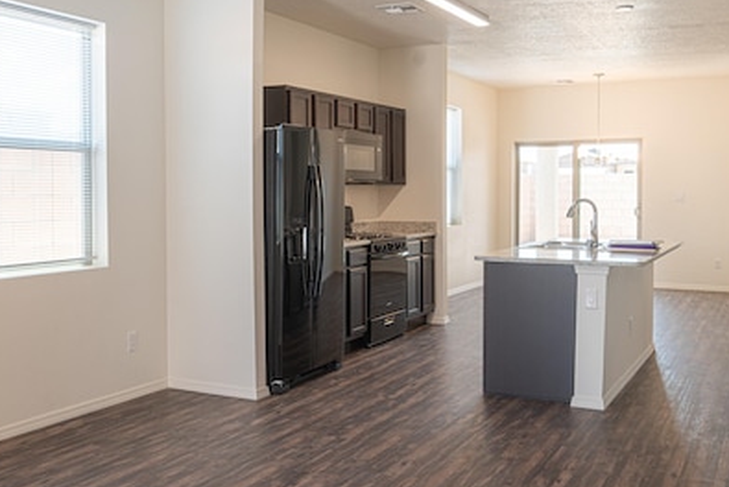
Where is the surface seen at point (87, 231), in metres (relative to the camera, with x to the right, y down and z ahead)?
(-1.69, -0.07, 4.94)

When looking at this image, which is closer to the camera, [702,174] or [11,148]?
[11,148]

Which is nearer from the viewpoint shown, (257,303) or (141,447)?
(141,447)

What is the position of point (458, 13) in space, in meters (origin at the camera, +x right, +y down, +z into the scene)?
(0.71, -1.74, 6.11)

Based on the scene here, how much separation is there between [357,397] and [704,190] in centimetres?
698

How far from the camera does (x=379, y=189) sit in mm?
8123

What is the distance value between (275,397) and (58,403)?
4.33 feet

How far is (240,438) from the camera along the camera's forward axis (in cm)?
439

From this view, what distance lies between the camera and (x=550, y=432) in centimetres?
450

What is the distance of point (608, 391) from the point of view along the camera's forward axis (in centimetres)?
510

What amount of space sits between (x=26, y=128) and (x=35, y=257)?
73 cm

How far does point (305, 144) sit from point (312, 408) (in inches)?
67.0

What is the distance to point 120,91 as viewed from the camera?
197 inches

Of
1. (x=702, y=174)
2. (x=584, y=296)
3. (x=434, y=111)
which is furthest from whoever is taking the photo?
(x=702, y=174)

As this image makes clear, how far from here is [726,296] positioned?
10.1 m

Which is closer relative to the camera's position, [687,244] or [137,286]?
[137,286]

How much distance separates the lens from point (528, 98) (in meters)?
11.4

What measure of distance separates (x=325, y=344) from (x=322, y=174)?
4.00ft

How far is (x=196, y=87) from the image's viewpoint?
5234mm

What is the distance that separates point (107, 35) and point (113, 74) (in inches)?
9.2

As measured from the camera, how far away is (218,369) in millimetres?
5323

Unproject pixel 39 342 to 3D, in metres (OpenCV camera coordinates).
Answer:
(-1.81, 0.55, 4.52)

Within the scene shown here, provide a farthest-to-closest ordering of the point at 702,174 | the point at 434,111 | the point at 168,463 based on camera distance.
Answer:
the point at 702,174 → the point at 434,111 → the point at 168,463
